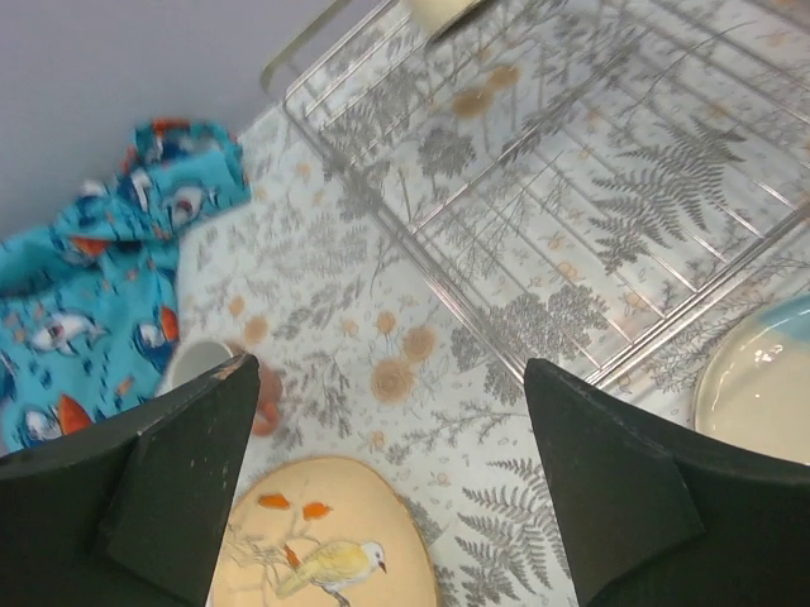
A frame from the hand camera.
As seen in the photo, from the gripper the tan bird plate at (322, 534) is off to the left.
The gripper backs away from the bird motif at (342, 563) by moving to the right.
